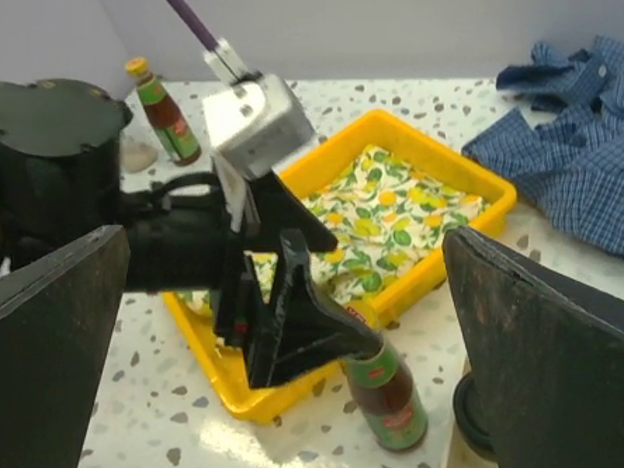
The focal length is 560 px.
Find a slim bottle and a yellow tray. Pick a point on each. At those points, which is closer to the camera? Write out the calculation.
Slim bottle: pixel (179, 139), depth ~ 87.0 cm
Yellow tray: pixel (378, 128), depth ~ 74.9 cm
Depths: 74.9 < 87.0
Closer to the camera: yellow tray
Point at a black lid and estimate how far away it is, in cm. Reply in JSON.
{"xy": [465, 402], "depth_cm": 39.8}
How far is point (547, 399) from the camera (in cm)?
9.0
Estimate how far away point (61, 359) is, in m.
0.11
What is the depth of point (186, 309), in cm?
64.5
